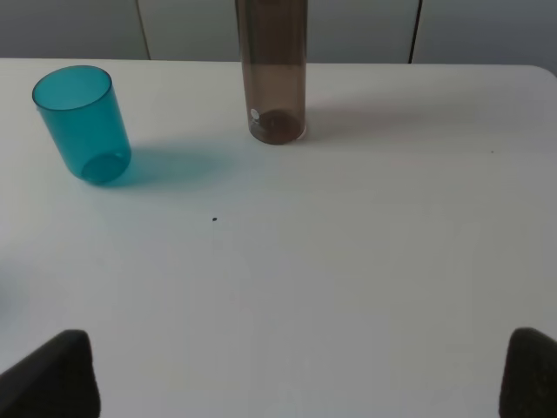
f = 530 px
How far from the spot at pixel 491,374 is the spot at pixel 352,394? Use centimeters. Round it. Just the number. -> 11
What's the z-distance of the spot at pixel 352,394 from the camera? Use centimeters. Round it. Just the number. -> 39
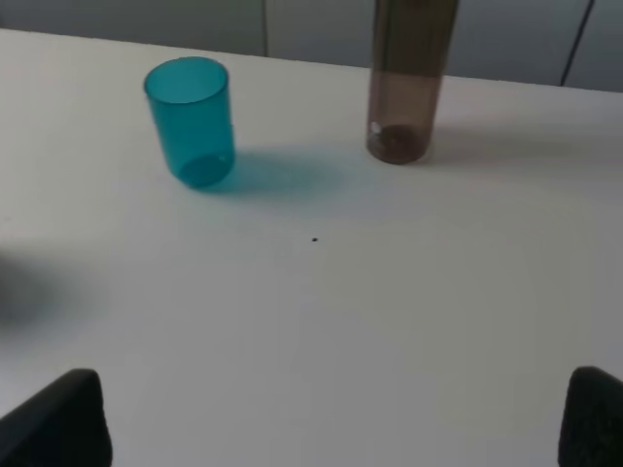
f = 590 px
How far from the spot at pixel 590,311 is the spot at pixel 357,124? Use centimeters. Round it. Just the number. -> 29
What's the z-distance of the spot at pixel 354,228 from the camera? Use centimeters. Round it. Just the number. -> 51
